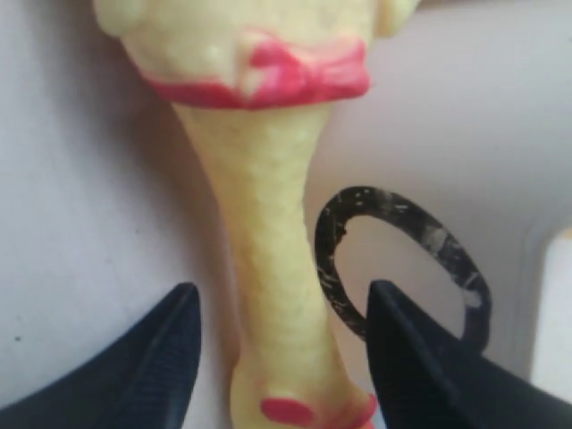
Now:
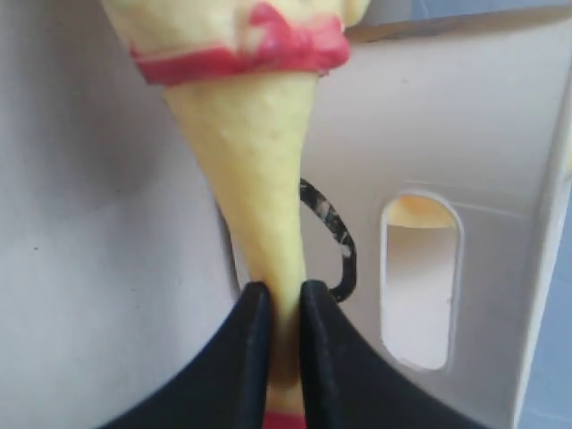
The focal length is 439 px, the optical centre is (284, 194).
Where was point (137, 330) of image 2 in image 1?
hidden
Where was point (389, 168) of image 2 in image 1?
[562, 181]
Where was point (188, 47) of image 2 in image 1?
moved
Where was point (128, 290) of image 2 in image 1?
hidden
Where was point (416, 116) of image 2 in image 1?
out of view
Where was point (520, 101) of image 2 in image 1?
out of view
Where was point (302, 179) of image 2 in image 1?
[404, 200]
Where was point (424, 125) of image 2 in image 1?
out of view
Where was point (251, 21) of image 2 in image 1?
moved
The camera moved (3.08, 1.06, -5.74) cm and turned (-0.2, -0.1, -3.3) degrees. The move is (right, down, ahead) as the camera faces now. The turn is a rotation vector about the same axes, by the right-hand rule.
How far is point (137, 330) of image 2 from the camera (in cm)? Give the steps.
Same point in image 1: hidden, so can't triangulate
Estimated depth ≈ 20.9 cm
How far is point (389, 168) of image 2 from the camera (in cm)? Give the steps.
Same point in image 1: (562, 181)
Lens distortion: small
With the camera's turn undone = (562, 181) rotated by (0.2, 0.1, 3.3) degrees = (563, 196)
Disparity in x = 563 - 389 = 174 px
Pixels from centre = 563 - 284 = 279 px
Depth = (focal length * move right - pixels from centre * move ahead) / disparity = (439 * 3.08 - 279 * (-5.74)) / 174 = (1352.12 - (-1601.46)) / 174 = 2953.58 / 174 = 17.0 cm
